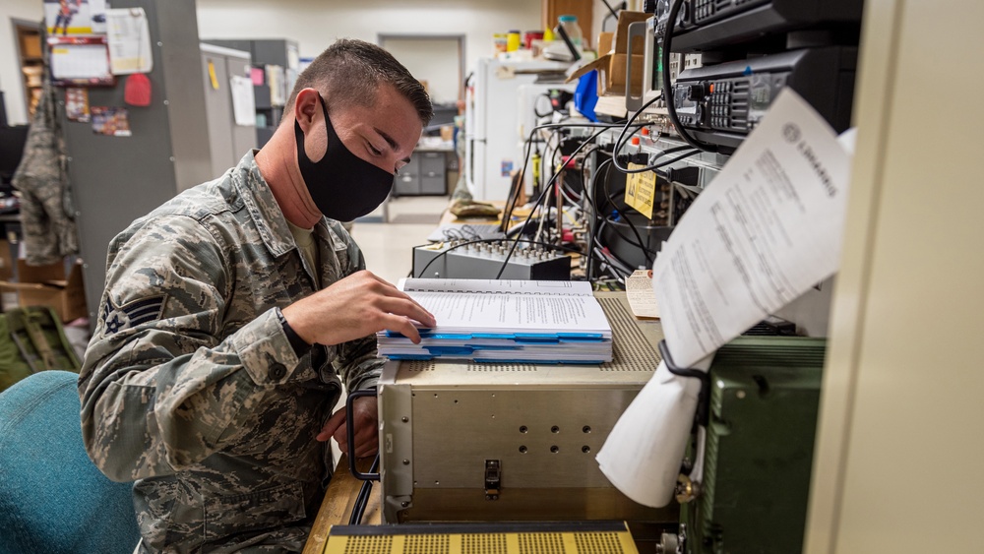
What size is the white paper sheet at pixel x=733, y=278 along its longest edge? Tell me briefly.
27.9 centimetres end to end.
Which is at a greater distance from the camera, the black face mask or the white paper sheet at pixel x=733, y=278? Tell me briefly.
Looks like the black face mask.
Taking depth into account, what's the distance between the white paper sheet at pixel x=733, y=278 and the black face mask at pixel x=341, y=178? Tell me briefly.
About 63.9 centimetres, straight-line.
